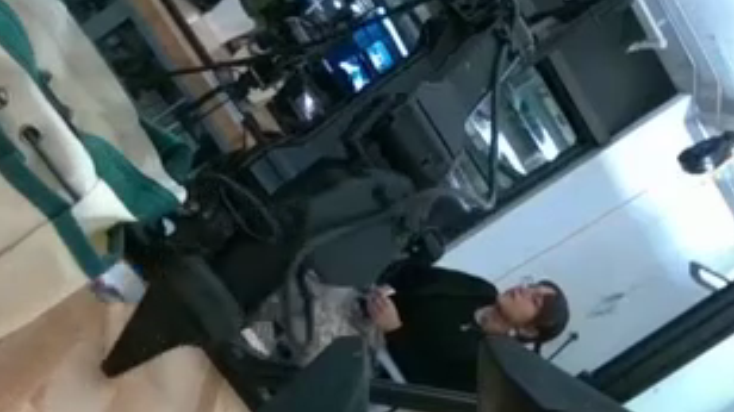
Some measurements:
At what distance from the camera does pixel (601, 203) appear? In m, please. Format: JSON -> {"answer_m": 4.016}
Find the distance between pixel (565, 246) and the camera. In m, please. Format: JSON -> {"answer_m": 4.017}
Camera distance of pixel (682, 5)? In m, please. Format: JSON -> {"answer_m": 3.981}
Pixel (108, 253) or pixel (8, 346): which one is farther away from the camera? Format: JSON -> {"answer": "pixel (8, 346)"}
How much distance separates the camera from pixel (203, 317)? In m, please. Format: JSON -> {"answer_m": 0.509}
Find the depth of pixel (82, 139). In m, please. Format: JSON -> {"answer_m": 0.348}
